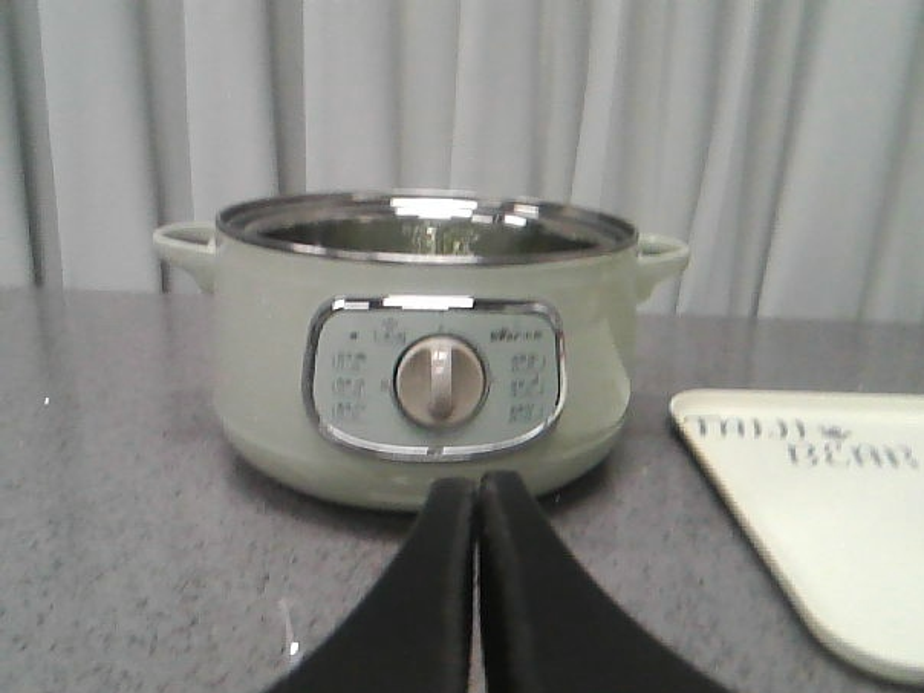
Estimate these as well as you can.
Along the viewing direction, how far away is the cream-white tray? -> 0.42 metres
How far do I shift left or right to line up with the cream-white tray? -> 0.21 metres to the right
